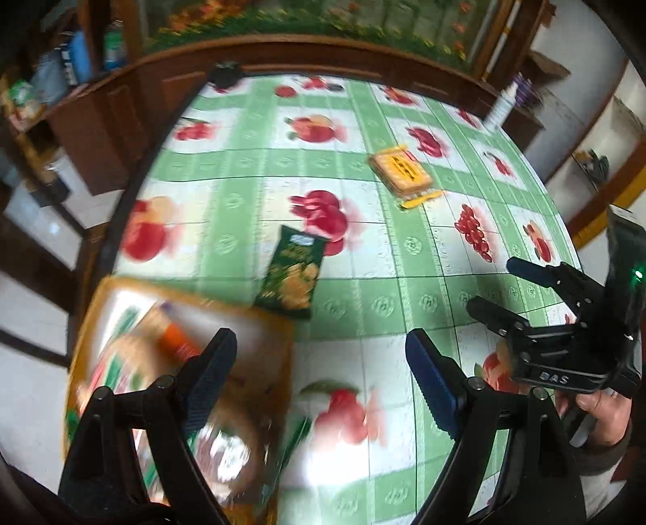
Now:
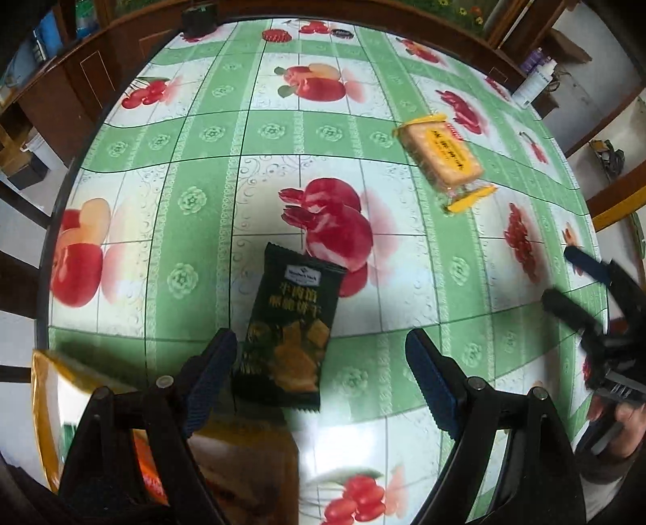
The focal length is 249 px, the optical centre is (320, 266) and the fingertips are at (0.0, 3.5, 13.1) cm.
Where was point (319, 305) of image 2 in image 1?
[312, 256]
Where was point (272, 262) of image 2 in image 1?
[283, 234]
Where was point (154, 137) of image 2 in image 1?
[204, 161]
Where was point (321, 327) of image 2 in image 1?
[313, 268]
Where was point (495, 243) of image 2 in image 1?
[445, 230]
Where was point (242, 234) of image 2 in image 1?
[266, 220]
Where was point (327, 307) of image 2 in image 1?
[316, 258]
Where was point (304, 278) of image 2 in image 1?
[302, 241]
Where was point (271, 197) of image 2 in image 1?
[284, 200]
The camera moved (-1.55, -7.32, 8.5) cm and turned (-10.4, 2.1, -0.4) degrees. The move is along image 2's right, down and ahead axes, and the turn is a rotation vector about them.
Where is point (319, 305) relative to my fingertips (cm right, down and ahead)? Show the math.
In image 1: (312, 256)
Lens distortion: small
Corrected for the turn = (312, 256) rotated by (10.4, -2.1, 0.4) degrees = (303, 210)
Shift in y = 210 - 305 = -95 px
Pixels from centre = 210 - 266 = -56 px
Depth = (focal length * move down - pixels from centre * move ahead) / shift = (249 * (-7.32) - (-56) * 8.5) / (-95) = (-1822.68 - (-476)) / (-95) = -1346.68 / (-95) = 14.2 cm
Right of the camera = (x - centre x) * depth / focal length = (319 - 320) * 14.2 / 249 = -0.1 cm
Down from the camera = (y - centre y) * depth / focal length = (305 - 266) * 14.2 / 249 = 2.2 cm
From the fingertips = (right, down, depth) - fingertips = (-0.1, 2.2, 14.2) - (0.0, 3.5, 13.1) = (-0.1, -1.3, 1.1) cm
Would closing now pinch that exact spot? maybe
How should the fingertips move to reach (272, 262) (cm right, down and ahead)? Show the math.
In image 1: (283, 234)
Lens distortion: small
Corrected for the turn = (283, 234) rotated by (10.4, -2.1, 0.4) degrees = (272, 186)
Shift in y = 186 - 262 = -76 px
Pixels from centre = 186 - 266 = -80 px
Depth = (focal length * move down - pixels from centre * move ahead) / shift = (249 * (-7.32) - (-80) * 8.5) / (-76) = (-1822.68 - (-680)) / (-76) = -1142.68 / (-76) = 15.0 cm
Right of the camera = (x - centre x) * depth / focal length = (272 - 320) * 15.0 / 249 = -2.9 cm
Down from the camera = (y - centre y) * depth / focal length = (262 - 266) * 15.0 / 249 = -0.2 cm
From the fingertips = (right, down, depth) - fingertips = (-2.9, -0.2, 15.0) - (0.0, 3.5, 13.1) = (-2.9, -3.7, 1.9) cm
Would closing now pinch that exact spot? no
